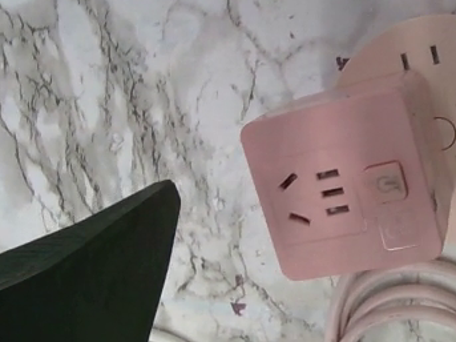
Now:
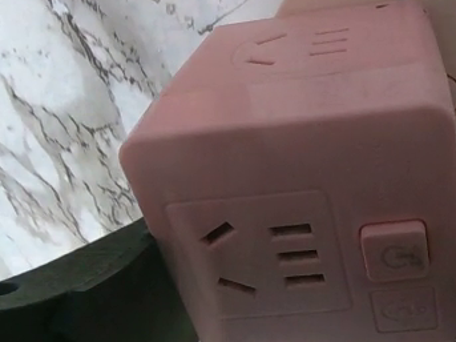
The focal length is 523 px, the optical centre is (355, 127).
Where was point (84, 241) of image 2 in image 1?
[3, 124]
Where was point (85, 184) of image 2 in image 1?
[16, 73]
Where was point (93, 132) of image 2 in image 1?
[34, 31]
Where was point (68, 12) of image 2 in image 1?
out of view
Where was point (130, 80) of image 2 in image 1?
out of view
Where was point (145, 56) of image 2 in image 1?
out of view
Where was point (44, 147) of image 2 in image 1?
out of view
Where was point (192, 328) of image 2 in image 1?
on the gripper
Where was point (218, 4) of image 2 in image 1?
out of view
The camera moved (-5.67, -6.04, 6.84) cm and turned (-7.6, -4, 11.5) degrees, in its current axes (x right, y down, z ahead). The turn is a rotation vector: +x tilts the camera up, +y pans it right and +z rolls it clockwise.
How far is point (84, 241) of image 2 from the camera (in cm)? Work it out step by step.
Same point in image 1: (3, 124)
Lens distortion: too large to triangulate
Estimated depth ≈ 25.4 cm
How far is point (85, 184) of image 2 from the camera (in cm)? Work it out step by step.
Same point in image 1: (16, 73)
Lens distortion: small
Corrected for the turn = (16, 73) rotated by (7.6, 4, -11.5) degrees = (51, 70)
Parallax in y = 70 - 184 = -114 px
Pixels from centre = 70 - 127 = -57 px
Depth = (focal length * move down - pixels from centre * move ahead) / parallax = (523 * (-6.04) - (-57) * 6.84) / (-114) = (-3158.92 - (-389.88)) / (-114) = -2769.04 / (-114) = 24.3 cm
